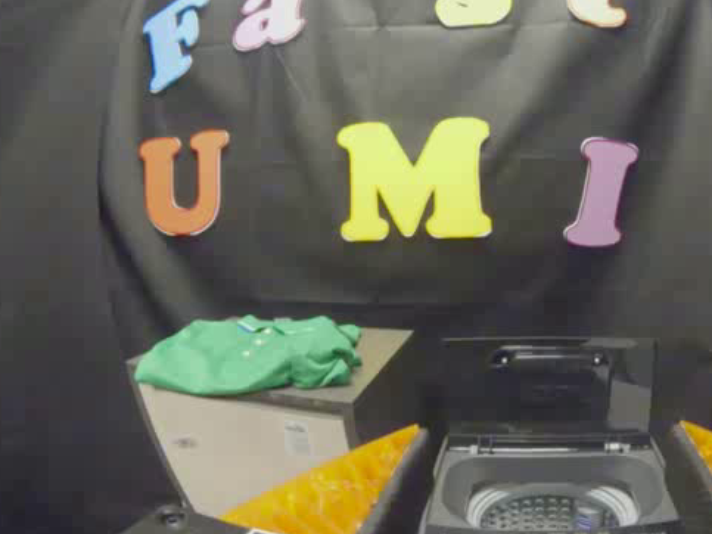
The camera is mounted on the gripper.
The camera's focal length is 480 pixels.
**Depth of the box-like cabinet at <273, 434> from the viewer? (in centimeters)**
59.6cm, roughly.

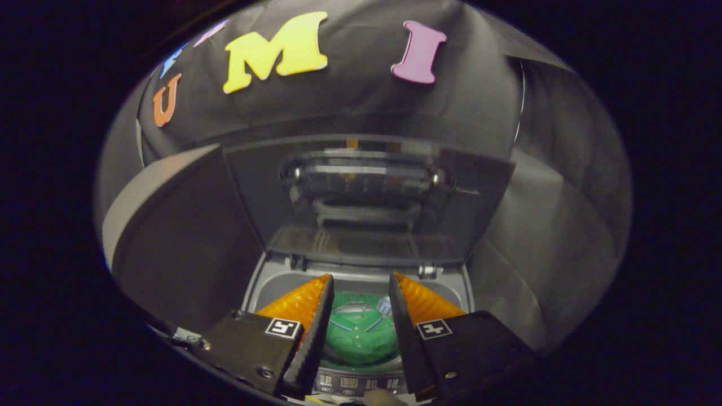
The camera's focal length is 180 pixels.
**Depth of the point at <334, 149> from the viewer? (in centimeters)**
17.6cm, roughly.

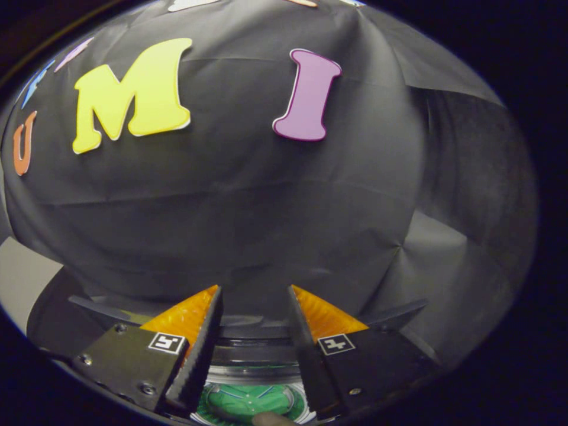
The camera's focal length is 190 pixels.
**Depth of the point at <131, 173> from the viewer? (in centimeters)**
34.4cm, roughly.

